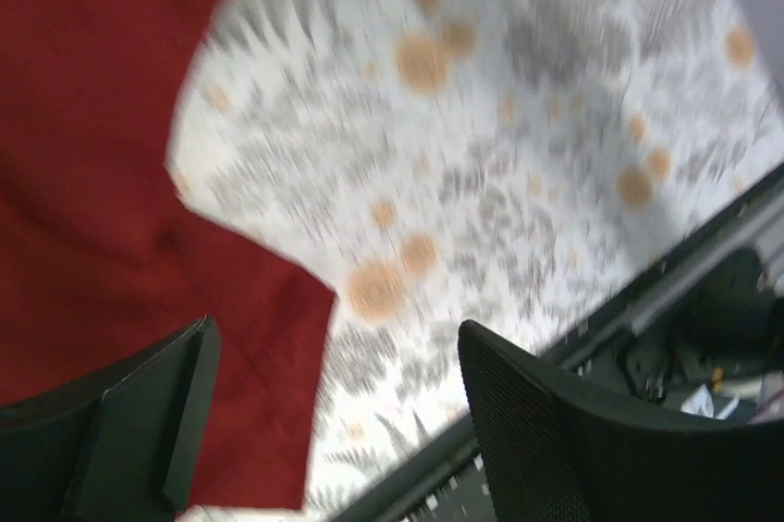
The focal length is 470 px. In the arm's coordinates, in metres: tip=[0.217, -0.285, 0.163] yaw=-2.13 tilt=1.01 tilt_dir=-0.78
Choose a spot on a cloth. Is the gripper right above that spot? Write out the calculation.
Cloth: at (52, 261)
Going straight down, the gripper lands at: (257, 319)
Gap right in the picture ≈ -0.105 m
Gap up in the picture ≈ 0.028 m
Picture right, in the arm's axes = (cos(yaw), sin(yaw)) = (cos(-2.13), sin(-2.13)) = (-0.531, -0.848)
Picture up, in the arm's axes = (-sin(yaw), cos(yaw)) = (0.848, -0.531)
Move = gap right × picture right + gap up × picture up = -0.105 × (-0.531, -0.848) + 0.028 × (0.848, -0.531) = (0.079, 0.074) m
Goal = tip + move = (0.217, -0.285) + (0.079, 0.074) = (0.296, -0.211) m
Length of the move = √(0.079² + 0.074²) = 0.108 m
Lined up (within 0.02 m)? 0.108 ≥ 0.02, so no
